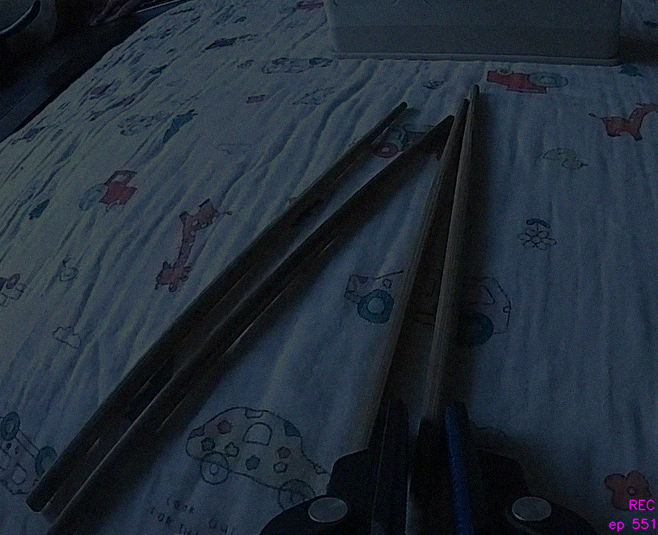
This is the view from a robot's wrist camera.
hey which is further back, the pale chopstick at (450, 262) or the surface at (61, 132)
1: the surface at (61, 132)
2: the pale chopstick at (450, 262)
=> 1
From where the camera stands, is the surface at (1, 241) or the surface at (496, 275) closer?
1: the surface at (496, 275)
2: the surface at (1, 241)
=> 1
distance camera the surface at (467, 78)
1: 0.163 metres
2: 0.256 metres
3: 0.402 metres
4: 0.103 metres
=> 2
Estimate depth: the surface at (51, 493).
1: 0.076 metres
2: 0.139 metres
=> 2
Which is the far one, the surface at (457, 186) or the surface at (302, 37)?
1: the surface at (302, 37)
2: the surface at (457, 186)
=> 1
